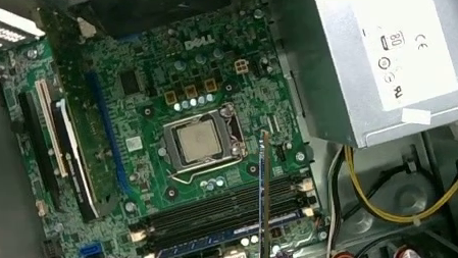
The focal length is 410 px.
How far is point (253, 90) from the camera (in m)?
0.359
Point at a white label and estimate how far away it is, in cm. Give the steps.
Pixel: (395, 10)
Opposite edges: (363, 39), (438, 16)
Size in pixels = √((438 − 363)² + (39 − 16)²) = 78 px
True size ≈ 4.3 cm
Depth = focal length × true size / size in pixels = 410 × 4.3 / 78 = 22.6 cm
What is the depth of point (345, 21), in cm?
21.7
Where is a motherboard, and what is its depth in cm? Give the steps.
Pixel: (139, 127)
Opposite edges: (27, 170), (291, 104)
Size in pixels = √((291 − 27)² + (170 − 104)²) = 272 px
True size ≈ 24.2 cm
Depth = focal length × true size / size in pixels = 410 × 24.2 / 272 = 36.5 cm
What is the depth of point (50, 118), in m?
0.345
